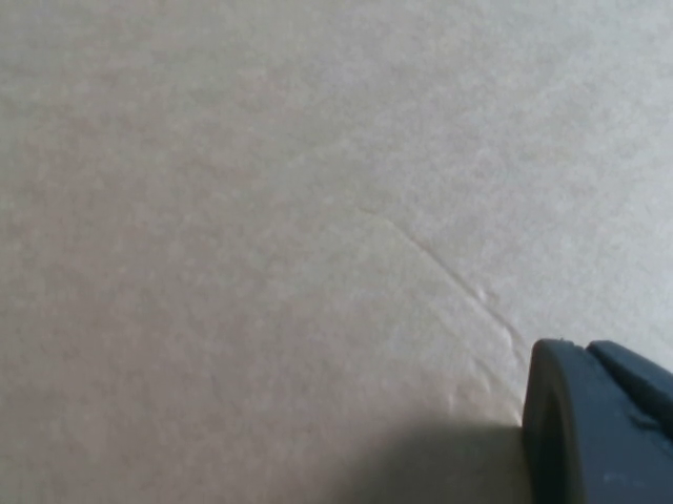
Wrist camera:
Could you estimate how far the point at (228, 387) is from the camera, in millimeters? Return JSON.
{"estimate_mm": 109}
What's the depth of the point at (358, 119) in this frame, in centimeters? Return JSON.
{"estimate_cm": 15.0}
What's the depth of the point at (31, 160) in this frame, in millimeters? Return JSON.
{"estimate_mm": 128}
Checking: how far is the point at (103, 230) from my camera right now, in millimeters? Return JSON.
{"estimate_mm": 121}
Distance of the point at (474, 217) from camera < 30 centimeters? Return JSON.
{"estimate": true}
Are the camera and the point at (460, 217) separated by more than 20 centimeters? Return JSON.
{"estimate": false}
